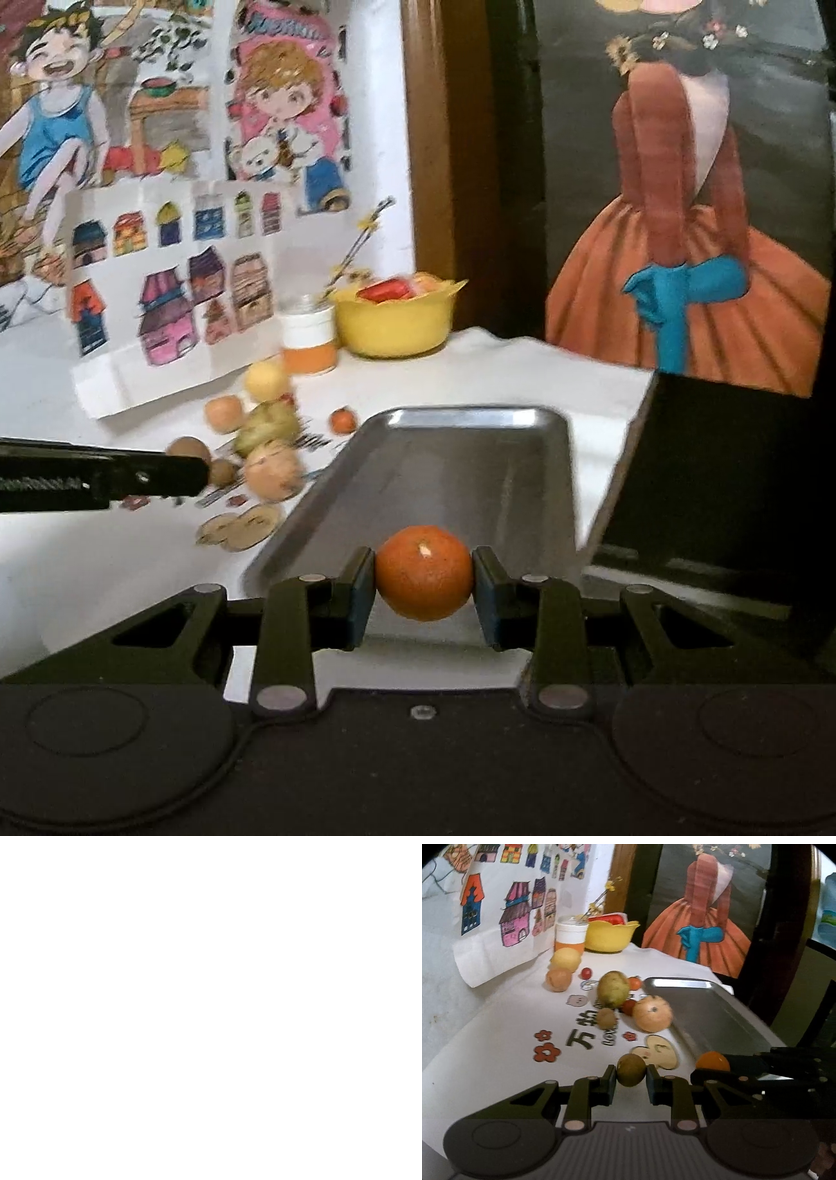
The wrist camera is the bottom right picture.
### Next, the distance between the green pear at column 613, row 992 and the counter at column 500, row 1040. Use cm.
About 16.5 centimeters.

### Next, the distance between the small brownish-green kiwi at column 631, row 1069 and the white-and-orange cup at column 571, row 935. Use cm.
About 39.9 centimeters.

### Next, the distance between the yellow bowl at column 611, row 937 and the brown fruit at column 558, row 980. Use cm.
About 28.3 centimeters.

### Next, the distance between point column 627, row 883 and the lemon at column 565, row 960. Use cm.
About 46.1 centimeters.

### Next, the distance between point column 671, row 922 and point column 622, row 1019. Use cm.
About 77.9 centimeters.

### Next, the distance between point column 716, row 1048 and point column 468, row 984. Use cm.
About 35.1 centimeters.

